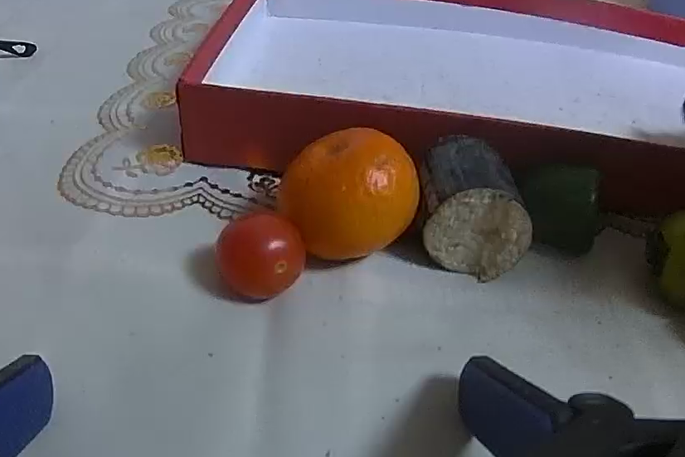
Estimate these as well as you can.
Which side of the green pepper near (561, 202) needs a block so the red tomato near (260, 256) can't slide sideways into it, left or right, from the camera's view? left
If the green pepper near (561, 202) were exchanged with the red tomato near (260, 256), would the green pepper near (561, 202) have to travel rightward in the camera's view? no
